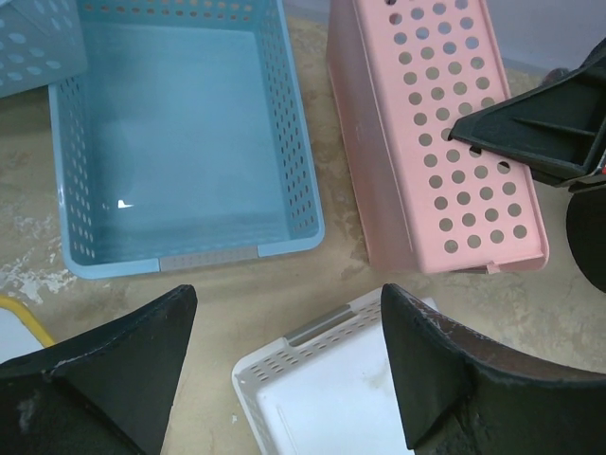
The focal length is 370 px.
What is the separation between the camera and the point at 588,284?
544mm

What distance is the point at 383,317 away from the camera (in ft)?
0.466

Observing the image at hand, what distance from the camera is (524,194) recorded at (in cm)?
25.0

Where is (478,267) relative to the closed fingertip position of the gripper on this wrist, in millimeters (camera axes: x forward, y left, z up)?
(110, -129, -1)

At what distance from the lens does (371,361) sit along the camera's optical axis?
0.325 m

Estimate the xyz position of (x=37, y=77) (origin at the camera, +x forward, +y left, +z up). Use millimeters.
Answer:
(274, 203, 115)

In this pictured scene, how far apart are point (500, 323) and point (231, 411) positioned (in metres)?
0.354

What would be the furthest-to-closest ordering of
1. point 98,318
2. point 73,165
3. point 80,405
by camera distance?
1. point 98,318
2. point 73,165
3. point 80,405

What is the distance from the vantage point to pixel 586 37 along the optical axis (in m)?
0.561

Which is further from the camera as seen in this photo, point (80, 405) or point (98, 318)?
point (98, 318)

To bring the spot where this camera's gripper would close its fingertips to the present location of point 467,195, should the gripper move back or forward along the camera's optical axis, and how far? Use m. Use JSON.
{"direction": "forward", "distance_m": 0.107}

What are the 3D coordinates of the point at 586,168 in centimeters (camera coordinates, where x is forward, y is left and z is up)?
(21.6, -16.6, 3.7)

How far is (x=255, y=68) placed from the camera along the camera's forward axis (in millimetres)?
439

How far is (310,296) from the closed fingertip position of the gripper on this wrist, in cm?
26.4

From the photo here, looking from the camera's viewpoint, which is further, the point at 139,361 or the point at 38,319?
the point at 38,319

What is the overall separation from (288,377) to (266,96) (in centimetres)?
31.0

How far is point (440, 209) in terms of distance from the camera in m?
0.258

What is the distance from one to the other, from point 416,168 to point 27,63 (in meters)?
0.285

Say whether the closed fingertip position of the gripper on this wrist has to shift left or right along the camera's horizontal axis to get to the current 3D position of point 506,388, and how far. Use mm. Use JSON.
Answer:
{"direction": "right", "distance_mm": 40}

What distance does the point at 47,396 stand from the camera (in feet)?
0.205

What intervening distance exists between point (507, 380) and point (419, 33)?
0.901 ft

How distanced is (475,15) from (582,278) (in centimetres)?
46.1

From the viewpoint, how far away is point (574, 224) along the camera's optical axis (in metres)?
0.543

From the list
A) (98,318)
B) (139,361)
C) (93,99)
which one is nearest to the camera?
(139,361)

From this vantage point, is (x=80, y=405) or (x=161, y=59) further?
(x=161, y=59)

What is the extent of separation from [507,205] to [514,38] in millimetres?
449

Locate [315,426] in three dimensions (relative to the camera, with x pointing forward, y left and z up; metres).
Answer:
(0.299, -0.007, -0.159)
